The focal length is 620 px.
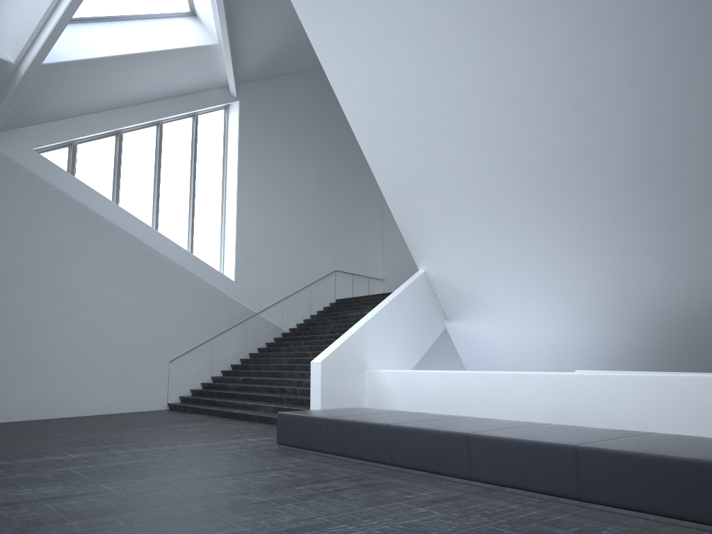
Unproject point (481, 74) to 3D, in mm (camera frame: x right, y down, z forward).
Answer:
(2065, -3164, 10147)

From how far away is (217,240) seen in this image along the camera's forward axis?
19357mm

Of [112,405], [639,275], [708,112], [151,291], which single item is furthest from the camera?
[151,291]

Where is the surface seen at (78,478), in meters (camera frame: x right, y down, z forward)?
(-3.06, 2.33, 6.80)

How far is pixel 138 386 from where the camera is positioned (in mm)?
15858

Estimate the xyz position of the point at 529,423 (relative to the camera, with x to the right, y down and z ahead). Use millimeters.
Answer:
(1936, 1750, 6881)

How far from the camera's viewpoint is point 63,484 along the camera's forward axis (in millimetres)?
6454

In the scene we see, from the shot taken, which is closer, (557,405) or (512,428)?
(512,428)

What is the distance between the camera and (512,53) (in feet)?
30.9

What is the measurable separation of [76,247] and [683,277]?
1306 cm

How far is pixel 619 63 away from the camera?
839 centimetres

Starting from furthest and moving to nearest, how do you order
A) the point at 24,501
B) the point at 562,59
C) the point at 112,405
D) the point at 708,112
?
the point at 112,405 → the point at 562,59 → the point at 708,112 → the point at 24,501

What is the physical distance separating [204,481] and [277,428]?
6.63ft

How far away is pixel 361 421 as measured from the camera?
7214 mm

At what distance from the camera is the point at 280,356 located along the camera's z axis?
58.5 feet

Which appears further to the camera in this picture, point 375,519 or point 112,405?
point 112,405

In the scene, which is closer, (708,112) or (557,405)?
(708,112)

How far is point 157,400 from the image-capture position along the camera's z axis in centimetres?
1628

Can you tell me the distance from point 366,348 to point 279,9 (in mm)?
10236

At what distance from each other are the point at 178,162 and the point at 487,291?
9.78 meters

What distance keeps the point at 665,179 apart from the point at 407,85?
479 centimetres

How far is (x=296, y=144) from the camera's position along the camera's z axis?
22061 mm

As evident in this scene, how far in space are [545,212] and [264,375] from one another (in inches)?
337
